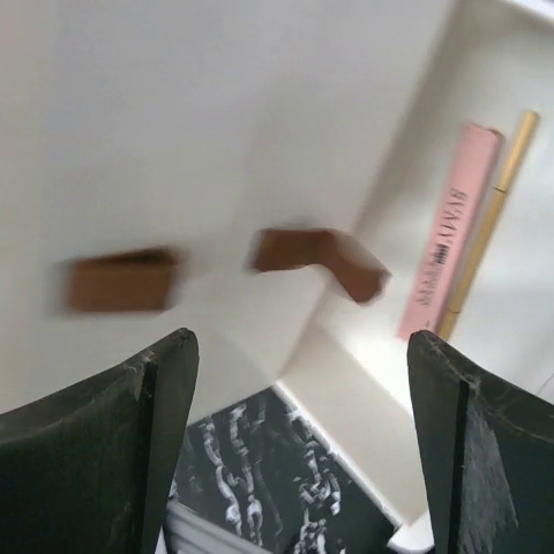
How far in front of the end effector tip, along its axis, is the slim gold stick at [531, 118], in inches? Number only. 6
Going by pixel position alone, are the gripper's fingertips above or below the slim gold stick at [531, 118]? below
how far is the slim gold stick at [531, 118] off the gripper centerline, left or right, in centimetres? right by 12
